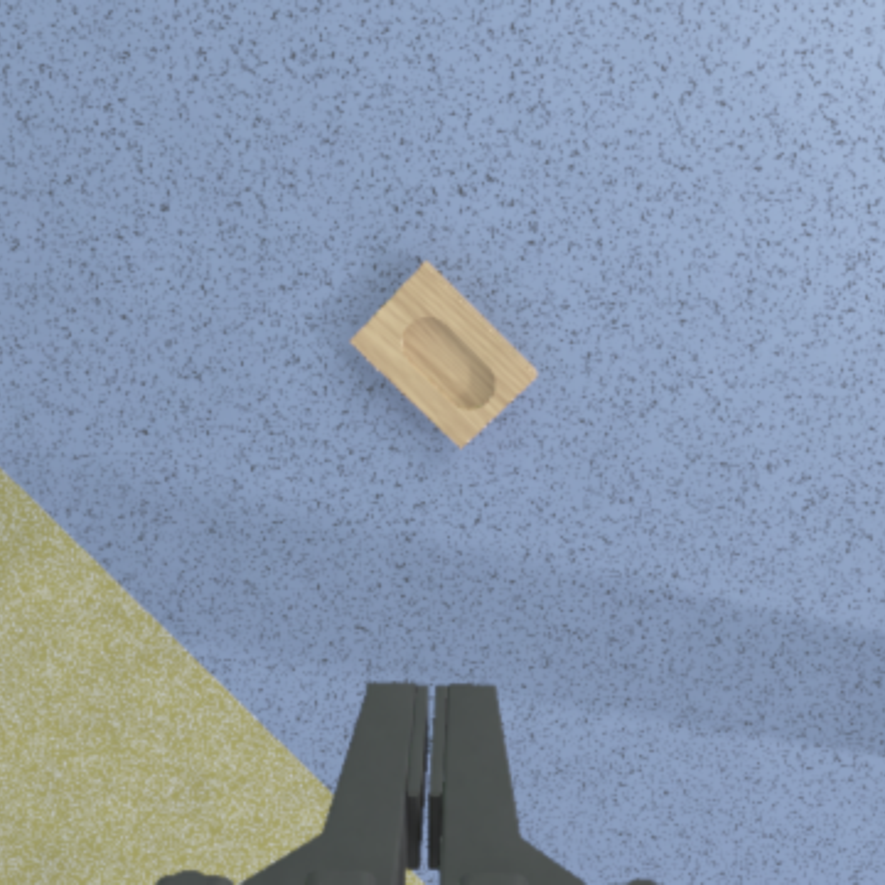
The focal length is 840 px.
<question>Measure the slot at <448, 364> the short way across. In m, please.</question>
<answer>0.026 m</answer>
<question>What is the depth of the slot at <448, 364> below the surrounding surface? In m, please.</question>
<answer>0.006 m</answer>
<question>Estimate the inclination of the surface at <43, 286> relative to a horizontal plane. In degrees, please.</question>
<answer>0 deg</answer>
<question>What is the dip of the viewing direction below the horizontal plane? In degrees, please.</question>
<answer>72 deg</answer>
